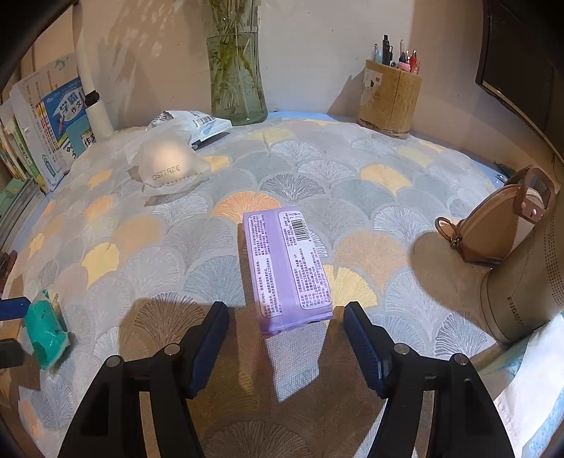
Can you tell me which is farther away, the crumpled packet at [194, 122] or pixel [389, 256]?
the crumpled packet at [194, 122]
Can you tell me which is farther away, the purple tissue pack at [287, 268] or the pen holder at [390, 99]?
the pen holder
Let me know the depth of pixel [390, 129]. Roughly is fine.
27 centimetres
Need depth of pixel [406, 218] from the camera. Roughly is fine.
17 centimetres
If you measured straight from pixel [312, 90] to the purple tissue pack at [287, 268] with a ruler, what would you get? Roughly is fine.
35 centimetres
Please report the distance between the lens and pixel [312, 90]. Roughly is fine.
31 centimetres
